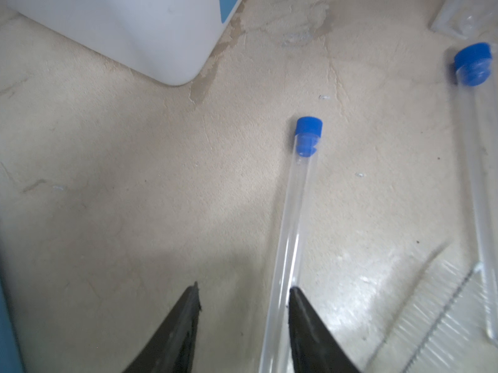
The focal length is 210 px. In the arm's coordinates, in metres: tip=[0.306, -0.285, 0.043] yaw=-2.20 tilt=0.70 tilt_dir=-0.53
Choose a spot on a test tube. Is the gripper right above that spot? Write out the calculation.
Test tube: at (307, 134)
Where the gripper would land: (245, 284)
Offset right in the picture: about 0.039 m
Offset up in the picture: about 0.083 m
Picture right, in the arm's axes = (cos(yaw), sin(yaw)) = (cos(-2.20), sin(-2.20)) = (-0.589, -0.808)
Picture up, in the arm's axes = (-sin(yaw), cos(yaw)) = (0.808, -0.589)
Move = offset right * picture right + offset up * picture up = 0.039 * (-0.589, -0.808) + 0.083 * (0.808, -0.589) = (0.044, -0.080) m
New position = tip + move = (0.306, -0.285) + (0.044, -0.080) = (0.350, -0.365) m
Distance to move = sqrt(0.044^2 + (-0.080)^2) = 0.091 m
Lined up (within 0.02 m)? 0.091 >= 0.02, so no
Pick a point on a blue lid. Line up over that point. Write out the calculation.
Blue lid: at (473, 58)
Where the gripper would land: (245, 284)
Offset right in the picture: about 0.141 m
Offset up in the picture: about 0.122 m
Picture right, in the arm's axes = (cos(yaw), sin(yaw)) = (cos(-2.20), sin(-2.20)) = (-0.589, -0.808)
Picture up, in the arm's axes = (-sin(yaw), cos(yaw)) = (0.808, -0.589)
Move = offset right * picture right + offset up * picture up = 0.141 * (-0.589, -0.808) + 0.122 * (0.808, -0.589) = (0.016, -0.186) m
New position = tip + move = (0.306, -0.285) + (0.016, -0.186) = (0.322, -0.471) m
Distance to move = sqrt(0.016^2 + (-0.186)^2) = 0.187 m
Lined up before the move (within 0.02 m)? 0.187 >= 0.02, so no
